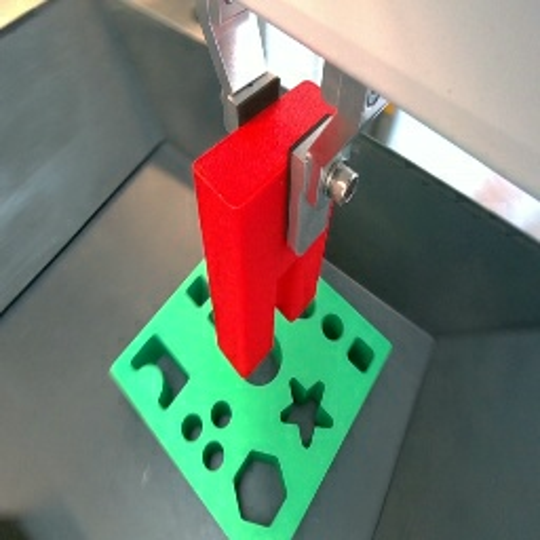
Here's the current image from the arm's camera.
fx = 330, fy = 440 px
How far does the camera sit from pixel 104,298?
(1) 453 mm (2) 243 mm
1
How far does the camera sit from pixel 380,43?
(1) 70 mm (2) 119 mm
1
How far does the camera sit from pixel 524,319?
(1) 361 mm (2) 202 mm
1
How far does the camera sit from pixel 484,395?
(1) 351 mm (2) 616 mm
1
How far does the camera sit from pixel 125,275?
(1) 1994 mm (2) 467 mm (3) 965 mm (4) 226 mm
2
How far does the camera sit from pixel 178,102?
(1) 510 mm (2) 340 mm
1
